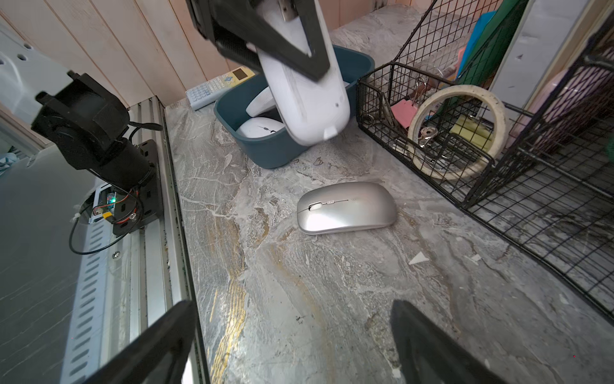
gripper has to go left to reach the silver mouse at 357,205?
no
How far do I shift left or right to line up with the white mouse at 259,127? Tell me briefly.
Probably 2.6 in to the left.
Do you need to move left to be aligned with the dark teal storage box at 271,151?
yes
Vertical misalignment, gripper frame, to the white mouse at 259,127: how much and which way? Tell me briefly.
Offset is 0.5 in up.
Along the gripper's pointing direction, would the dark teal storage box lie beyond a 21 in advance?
no
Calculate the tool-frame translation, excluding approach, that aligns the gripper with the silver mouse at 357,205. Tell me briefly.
It's 2.6 in to the right and 1.3 in down.
